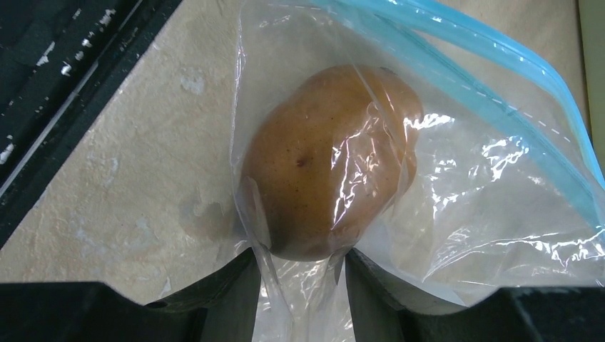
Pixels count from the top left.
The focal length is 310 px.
**What depth does the camera see the spot at (74,90) at?**
12.9 centimeters.

**Let me know the depth of the spot at (31,126).**
12.7 centimeters.

**What's the range from the camera to the spot at (292,223)?**
11.7 centimeters.

**Which is closer to the camera if you compare the spot at (491,177) and the spot at (216,147)?**
The spot at (216,147).

